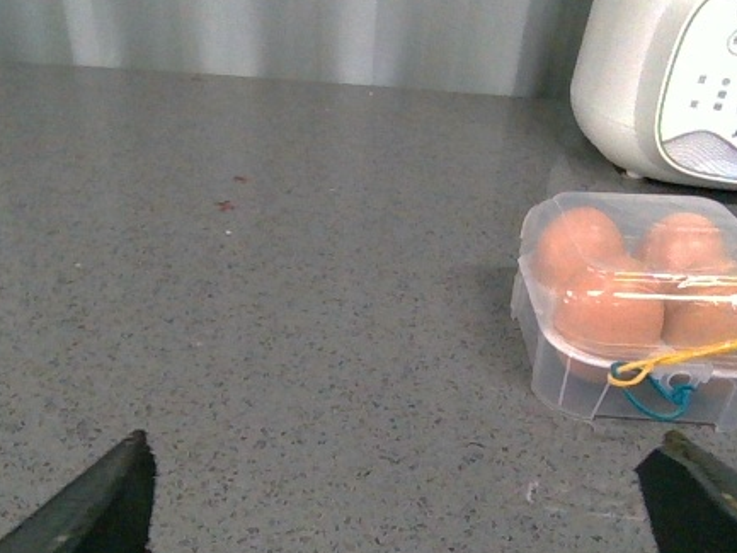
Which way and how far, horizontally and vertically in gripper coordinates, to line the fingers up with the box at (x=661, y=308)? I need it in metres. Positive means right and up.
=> 0.12, -0.06
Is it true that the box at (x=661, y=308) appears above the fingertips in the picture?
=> yes
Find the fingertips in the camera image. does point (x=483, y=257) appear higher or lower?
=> higher
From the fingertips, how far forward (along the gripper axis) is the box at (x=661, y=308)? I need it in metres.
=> 0.15
